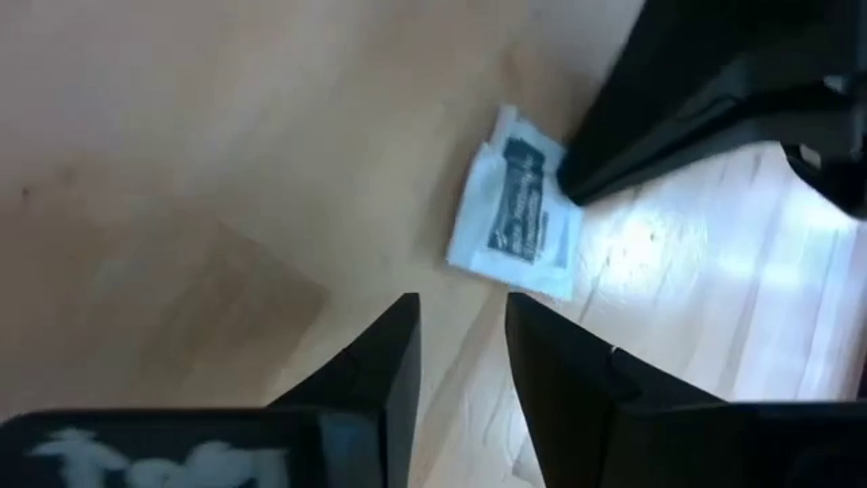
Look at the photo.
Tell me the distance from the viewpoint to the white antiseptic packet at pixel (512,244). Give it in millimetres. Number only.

136

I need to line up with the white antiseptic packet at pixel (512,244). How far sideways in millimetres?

14 right

